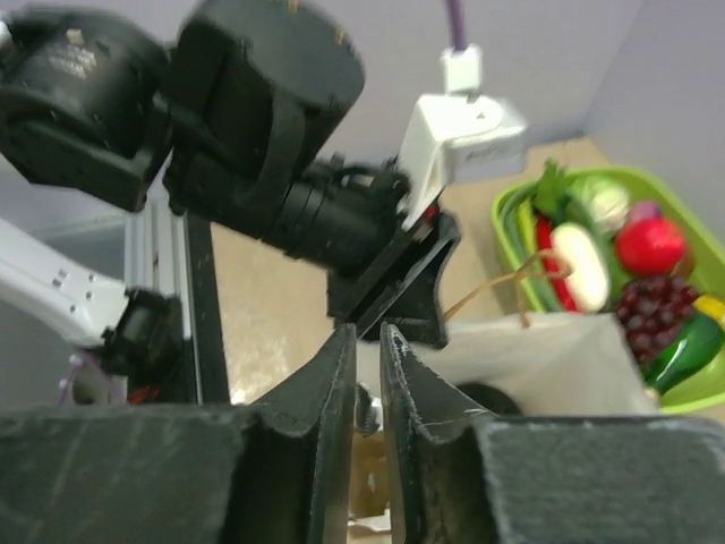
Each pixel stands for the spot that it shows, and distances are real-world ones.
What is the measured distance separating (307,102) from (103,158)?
0.099 meters

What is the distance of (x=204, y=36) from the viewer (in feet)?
0.525

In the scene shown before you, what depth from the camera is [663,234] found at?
0.564 meters

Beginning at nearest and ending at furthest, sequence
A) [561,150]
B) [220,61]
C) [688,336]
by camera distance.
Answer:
[220,61]
[688,336]
[561,150]

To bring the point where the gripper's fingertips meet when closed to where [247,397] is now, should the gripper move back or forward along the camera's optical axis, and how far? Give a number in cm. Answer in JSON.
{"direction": "back", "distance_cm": 6.5}

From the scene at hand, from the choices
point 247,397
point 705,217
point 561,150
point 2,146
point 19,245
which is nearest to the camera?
point 247,397

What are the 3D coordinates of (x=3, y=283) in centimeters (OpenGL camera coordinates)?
(-31.1, -0.4, -37.2)

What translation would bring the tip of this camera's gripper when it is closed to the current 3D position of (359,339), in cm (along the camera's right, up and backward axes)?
(-0.6, -2.1, -14.0)

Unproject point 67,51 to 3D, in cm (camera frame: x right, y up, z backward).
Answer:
(-13.5, 10.1, -19.6)

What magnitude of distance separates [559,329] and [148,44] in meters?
0.323

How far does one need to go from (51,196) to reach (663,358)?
2.885 ft

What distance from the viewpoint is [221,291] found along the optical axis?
64.6cm

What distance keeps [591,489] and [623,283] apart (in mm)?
639

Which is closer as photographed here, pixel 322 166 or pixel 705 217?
pixel 322 166

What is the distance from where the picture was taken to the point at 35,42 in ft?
0.661

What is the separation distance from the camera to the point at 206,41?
162 millimetres

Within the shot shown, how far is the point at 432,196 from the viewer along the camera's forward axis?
23.0 centimetres

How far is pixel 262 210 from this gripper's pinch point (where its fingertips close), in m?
0.108

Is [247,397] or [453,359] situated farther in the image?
[453,359]

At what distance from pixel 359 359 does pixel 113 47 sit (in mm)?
222

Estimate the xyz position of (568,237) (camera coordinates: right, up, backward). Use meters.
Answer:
(0.268, 0.057, -0.605)

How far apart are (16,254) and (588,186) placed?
0.675 m

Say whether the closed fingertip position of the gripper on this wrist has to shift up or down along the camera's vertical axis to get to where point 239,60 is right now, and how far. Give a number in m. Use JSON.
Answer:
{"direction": "up", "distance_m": 0.098}

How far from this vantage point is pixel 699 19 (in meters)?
0.592

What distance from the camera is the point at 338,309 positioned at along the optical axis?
0.268m

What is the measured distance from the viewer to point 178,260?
67.2cm

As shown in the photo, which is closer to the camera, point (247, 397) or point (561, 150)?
point (247, 397)
